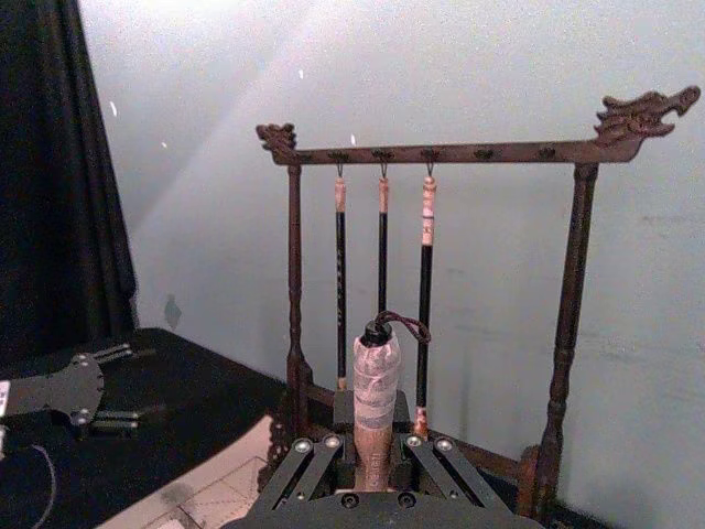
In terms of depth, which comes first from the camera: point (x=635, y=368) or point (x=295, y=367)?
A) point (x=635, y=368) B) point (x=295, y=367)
A

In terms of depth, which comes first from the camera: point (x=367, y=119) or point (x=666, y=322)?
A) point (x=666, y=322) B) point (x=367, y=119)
A

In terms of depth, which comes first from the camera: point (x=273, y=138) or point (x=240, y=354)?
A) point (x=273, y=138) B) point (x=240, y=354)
A

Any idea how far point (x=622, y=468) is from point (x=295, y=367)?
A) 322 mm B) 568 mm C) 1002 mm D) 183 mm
A

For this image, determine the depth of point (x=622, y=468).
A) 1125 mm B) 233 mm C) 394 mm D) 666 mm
C

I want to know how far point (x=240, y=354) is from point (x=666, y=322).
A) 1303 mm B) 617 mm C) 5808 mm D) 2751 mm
B

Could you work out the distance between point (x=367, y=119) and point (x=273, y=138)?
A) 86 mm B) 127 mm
B

